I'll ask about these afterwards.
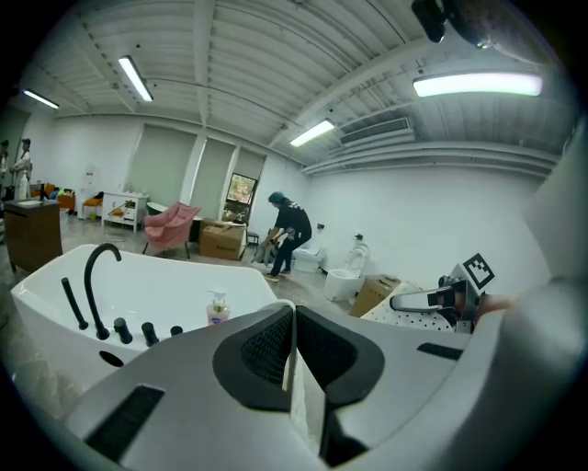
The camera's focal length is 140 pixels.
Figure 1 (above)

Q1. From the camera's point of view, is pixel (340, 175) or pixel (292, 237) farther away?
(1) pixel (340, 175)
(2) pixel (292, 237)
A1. 1

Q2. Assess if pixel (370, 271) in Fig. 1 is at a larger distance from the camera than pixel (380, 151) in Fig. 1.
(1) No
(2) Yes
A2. 2

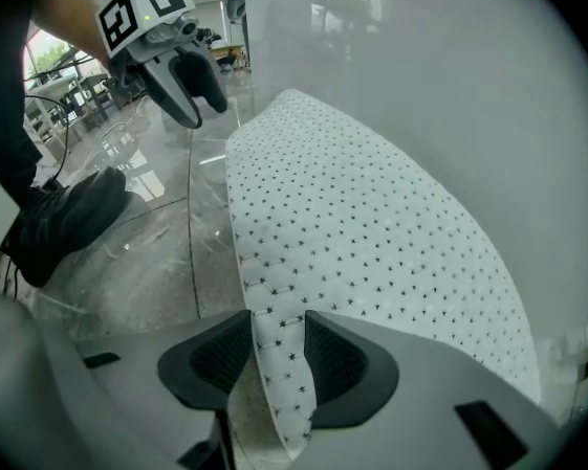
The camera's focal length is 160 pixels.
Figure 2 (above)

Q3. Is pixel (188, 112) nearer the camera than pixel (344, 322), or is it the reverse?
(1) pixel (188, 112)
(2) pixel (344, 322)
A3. 2

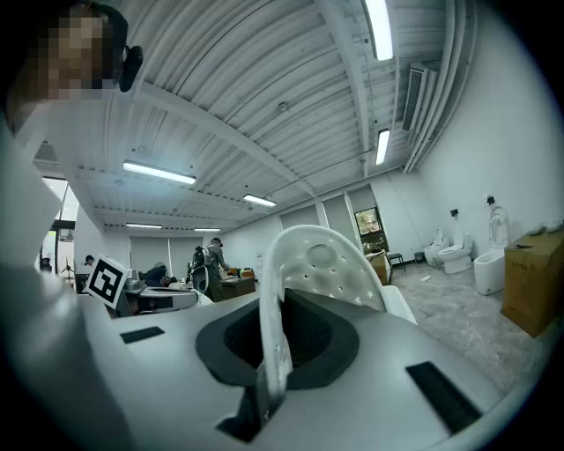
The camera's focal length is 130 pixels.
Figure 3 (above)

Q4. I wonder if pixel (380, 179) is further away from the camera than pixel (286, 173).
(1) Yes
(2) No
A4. 1

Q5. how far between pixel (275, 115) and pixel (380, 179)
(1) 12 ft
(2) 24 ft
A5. 1

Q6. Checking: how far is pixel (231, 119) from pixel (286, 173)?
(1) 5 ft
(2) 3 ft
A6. 1

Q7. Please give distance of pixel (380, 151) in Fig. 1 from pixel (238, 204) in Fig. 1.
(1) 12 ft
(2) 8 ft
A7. 1

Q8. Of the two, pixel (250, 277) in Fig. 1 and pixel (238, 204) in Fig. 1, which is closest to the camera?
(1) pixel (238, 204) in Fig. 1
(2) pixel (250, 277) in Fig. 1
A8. 2

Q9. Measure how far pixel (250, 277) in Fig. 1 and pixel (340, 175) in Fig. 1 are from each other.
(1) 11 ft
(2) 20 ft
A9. 1

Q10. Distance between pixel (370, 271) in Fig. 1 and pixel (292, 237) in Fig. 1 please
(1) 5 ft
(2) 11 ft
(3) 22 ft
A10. 1

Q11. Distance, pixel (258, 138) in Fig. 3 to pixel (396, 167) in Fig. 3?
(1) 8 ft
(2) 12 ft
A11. 2

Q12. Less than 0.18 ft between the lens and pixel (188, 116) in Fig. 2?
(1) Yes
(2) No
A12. 2

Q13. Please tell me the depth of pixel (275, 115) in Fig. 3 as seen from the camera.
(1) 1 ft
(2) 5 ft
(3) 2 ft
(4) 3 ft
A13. 2

